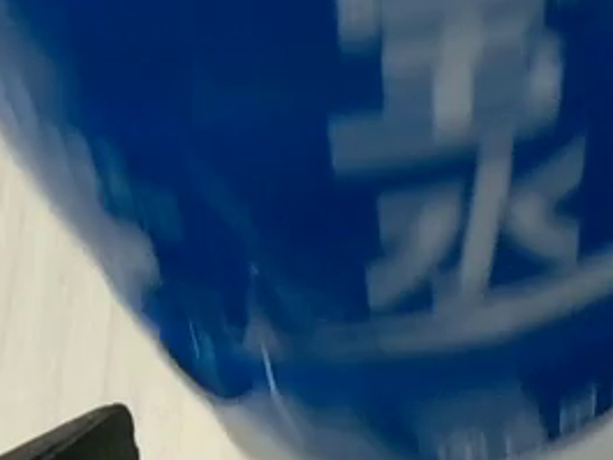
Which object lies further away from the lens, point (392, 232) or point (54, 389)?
Point (54, 389)
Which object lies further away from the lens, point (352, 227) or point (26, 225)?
Point (26, 225)
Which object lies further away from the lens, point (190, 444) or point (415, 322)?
Point (190, 444)
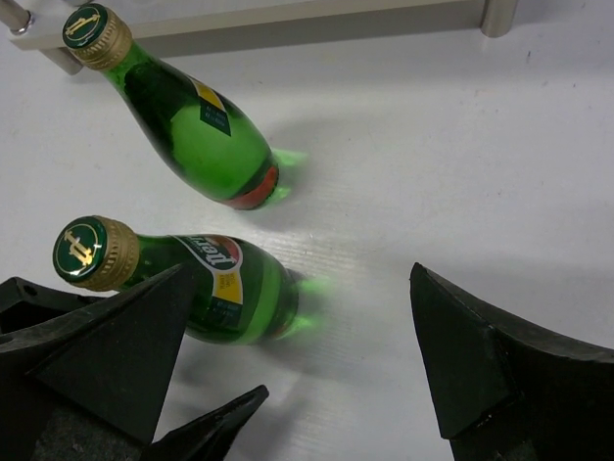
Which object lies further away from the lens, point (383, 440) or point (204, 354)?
Point (204, 354)
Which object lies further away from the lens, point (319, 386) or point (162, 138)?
Point (319, 386)
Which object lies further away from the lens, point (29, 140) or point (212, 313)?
Point (29, 140)
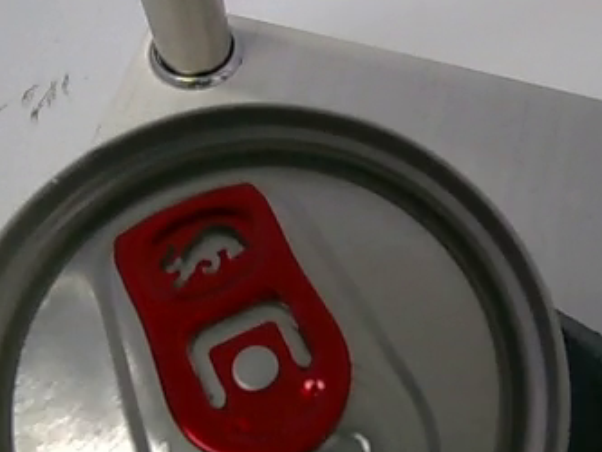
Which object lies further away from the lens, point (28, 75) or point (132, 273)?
Point (28, 75)
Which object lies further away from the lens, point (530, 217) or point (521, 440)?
Point (530, 217)
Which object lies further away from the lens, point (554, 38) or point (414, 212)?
Point (554, 38)
